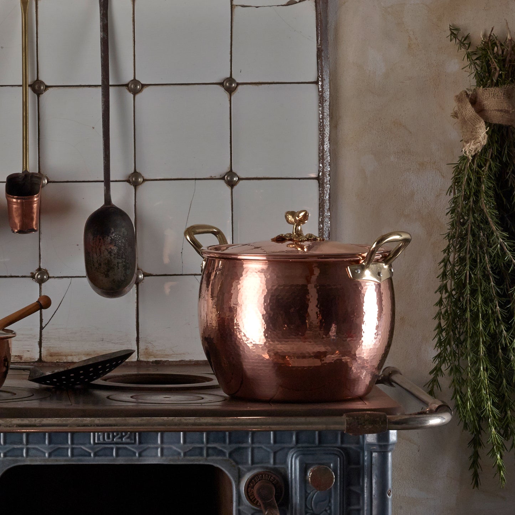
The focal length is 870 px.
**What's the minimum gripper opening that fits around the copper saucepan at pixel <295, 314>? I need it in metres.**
0.244 metres

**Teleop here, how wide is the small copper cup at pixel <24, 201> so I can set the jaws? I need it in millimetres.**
52 millimetres

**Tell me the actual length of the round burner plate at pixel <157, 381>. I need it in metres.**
0.189 metres

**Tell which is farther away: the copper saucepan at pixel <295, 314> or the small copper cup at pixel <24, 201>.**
the small copper cup

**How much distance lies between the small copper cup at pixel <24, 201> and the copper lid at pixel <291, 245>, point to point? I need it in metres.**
0.501 metres

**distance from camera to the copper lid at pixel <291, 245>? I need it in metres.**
1.125 metres

